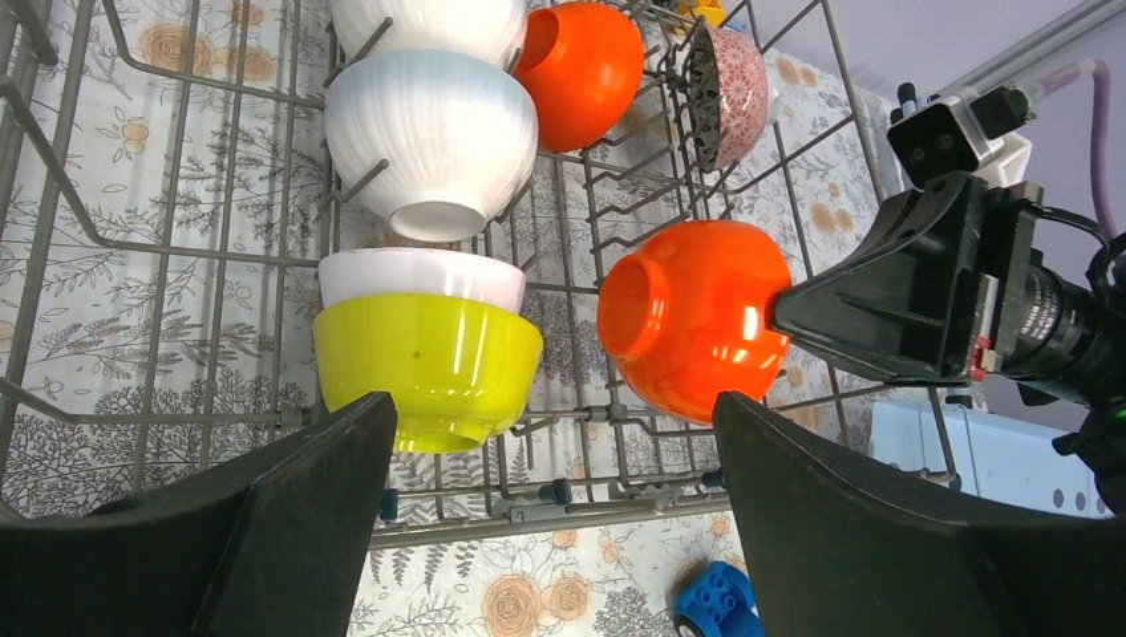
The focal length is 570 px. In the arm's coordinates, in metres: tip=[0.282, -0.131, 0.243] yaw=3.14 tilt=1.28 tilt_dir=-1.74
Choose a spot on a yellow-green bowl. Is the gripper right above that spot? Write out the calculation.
Yellow-green bowl: at (440, 351)
Where the gripper would land: (374, 476)
Offset right in the picture ≈ -0.005 m, after correcting for the viewing angle (in raw pixels, the point is right of the landing spot)
Offset up in the picture ≈ 0.040 m
Picture right, in the arm's axes = (cos(yaw), sin(yaw)) = (cos(3.14), sin(3.14)) = (-1.000, 0.002)
Picture up, in the arm's axes = (-sin(yaw), cos(yaw)) = (-0.002, -1.000)
Move = offset right × picture right + offset up × picture up = -0.005 × (-1.000, 0.002) + 0.040 × (-0.002, -1.000) = (0.005, -0.040) m
Target = tip + move = (0.282, -0.131) + (0.005, -0.040) = (0.287, -0.171) m
Distance to move = √(0.005² + (-0.040)²) = 0.040 m
Lined up (within 0.02 m)? 0.040 ≥ 0.02, so no
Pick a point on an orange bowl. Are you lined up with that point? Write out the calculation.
Orange bowl: at (580, 67)
Where the gripper would land: (374, 476)
Offset right in the picture ≈ 0.083 m
Offset up in the picture ≈ 0.261 m
Picture right, in the arm's axes = (cos(yaw), sin(yaw)) = (cos(3.14), sin(3.14)) = (-1.000, 0.002)
Picture up, in the arm's axes = (-sin(yaw), cos(yaw)) = (-0.002, -1.000)
Move = offset right × picture right + offset up × picture up = 0.083 × (-1.000, 0.002) + 0.261 × (-0.002, -1.000) = (-0.084, -0.261) m
Target = tip + move = (0.282, -0.131) + (-0.084, -0.261) = (0.198, -0.392) m
Distance to move = √((-0.084)² + (-0.261)²) = 0.274 m
Lined up (within 0.02 m)? 0.274 ≥ 0.02, so no
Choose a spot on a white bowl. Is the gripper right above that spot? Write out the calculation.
White bowl: at (428, 109)
Where the gripper would land: (374, 476)
Offset right in the picture ≈ -0.021 m, after correcting for the viewing angle (in raw pixels, the point is right of the landing spot)
Offset up in the picture ≈ 0.157 m
Picture right, in the arm's axes = (cos(yaw), sin(yaw)) = (cos(3.14), sin(3.14)) = (-1.000, 0.002)
Picture up, in the arm's axes = (-sin(yaw), cos(yaw)) = (-0.002, -1.000)
Move = offset right × picture right + offset up × picture up = -0.021 × (-1.000, 0.002) + 0.157 × (-0.002, -1.000) = (0.021, -0.157) m
Target = tip + move = (0.282, -0.131) + (0.021, -0.157) = (0.303, -0.288) m
Distance to move = √(0.021² + (-0.157)²) = 0.158 m
Lined up (within 0.02 m)? 0.158 ≥ 0.02, so no
